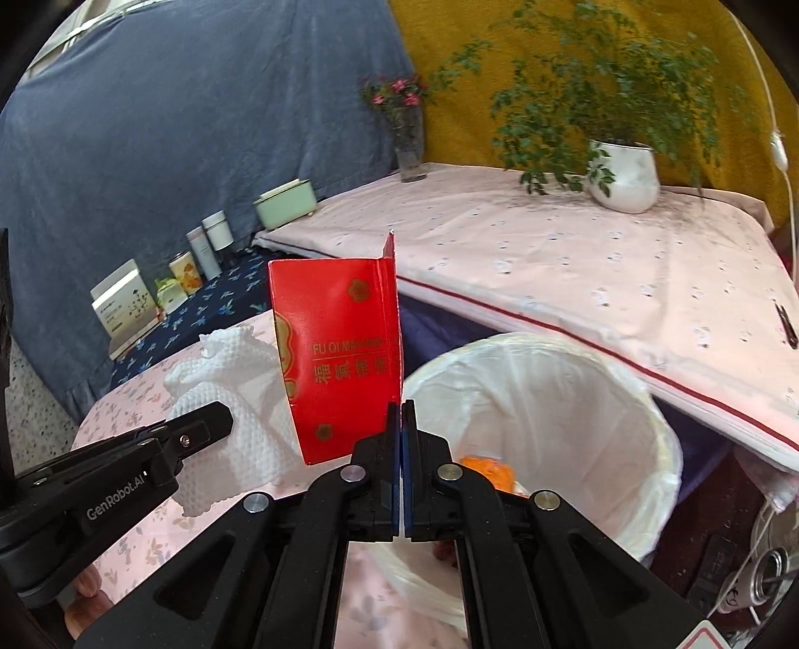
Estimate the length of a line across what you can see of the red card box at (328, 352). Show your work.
Real span ≈ 5.0 cm
Edges: (280, 359), (401, 343)
Span in the image = √((401 - 280)² + (359 - 343)²) = 122 px
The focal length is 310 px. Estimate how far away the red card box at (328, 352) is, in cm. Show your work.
Distance from the camera = focal length · real span / span in the image = 310 · 5.0 / 122 = 12.7 cm
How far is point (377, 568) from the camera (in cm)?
16.5
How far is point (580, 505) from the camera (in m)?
0.288
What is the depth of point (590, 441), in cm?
27.2
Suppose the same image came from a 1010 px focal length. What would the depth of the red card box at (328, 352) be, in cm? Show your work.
Distance from the camera = focal length · real span / span in the image = 1010 · 5.0 / 122 = 41.4 cm
